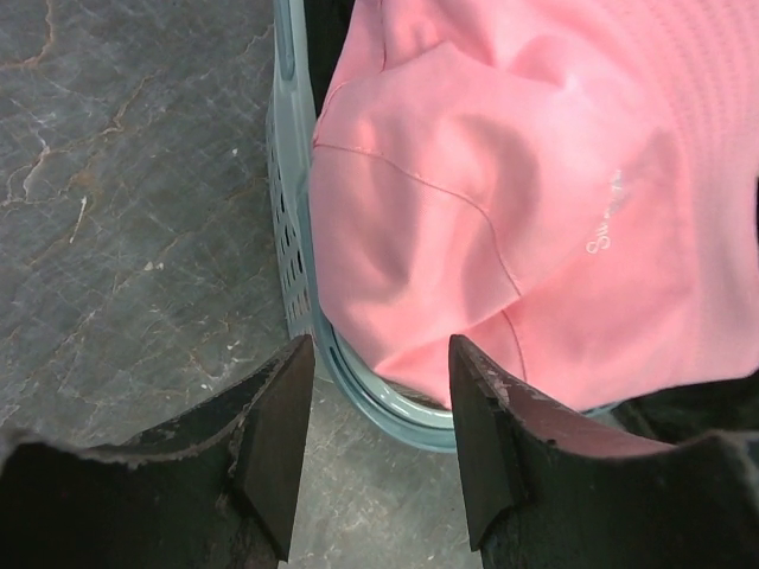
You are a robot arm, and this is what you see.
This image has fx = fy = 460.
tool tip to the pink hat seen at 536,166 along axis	41 mm.
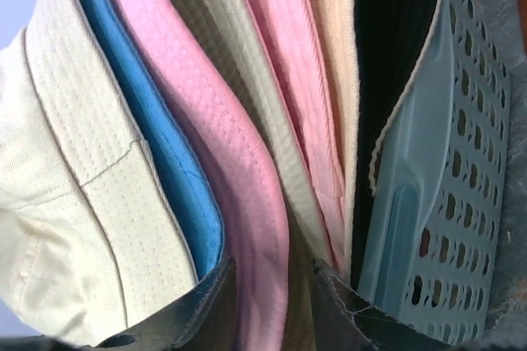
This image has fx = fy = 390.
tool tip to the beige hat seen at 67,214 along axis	38 mm.
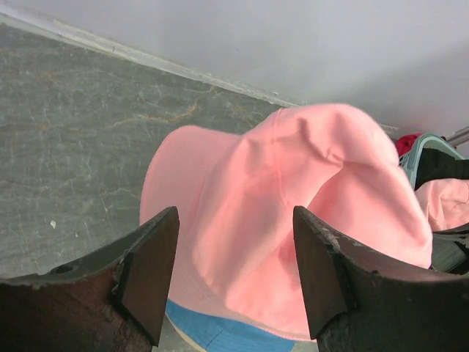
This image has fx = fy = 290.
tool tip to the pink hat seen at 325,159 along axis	37 mm.
